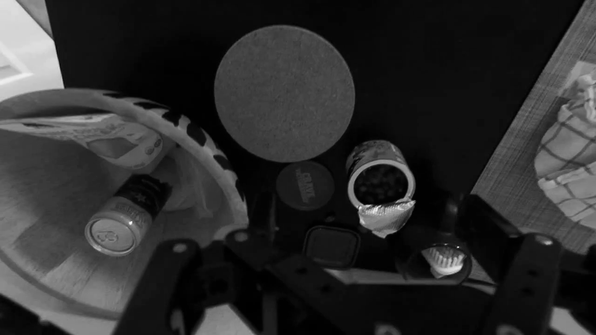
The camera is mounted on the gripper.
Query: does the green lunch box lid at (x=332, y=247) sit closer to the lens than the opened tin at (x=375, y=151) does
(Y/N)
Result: N.
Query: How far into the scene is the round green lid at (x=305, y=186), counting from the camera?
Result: 51.2 centimetres.
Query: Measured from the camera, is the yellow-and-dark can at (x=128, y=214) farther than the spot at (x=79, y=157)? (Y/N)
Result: N.
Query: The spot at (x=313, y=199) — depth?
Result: 52.2 centimetres.
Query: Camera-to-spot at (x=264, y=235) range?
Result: 12.7 centimetres.
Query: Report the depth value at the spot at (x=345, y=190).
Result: 51.7 centimetres.
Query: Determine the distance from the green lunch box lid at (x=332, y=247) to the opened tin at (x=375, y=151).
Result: 20.2 centimetres.
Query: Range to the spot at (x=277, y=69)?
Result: 43.0 centimetres.
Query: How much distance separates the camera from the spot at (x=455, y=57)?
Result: 41.8 centimetres.
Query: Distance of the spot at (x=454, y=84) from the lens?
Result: 43.5 centimetres.
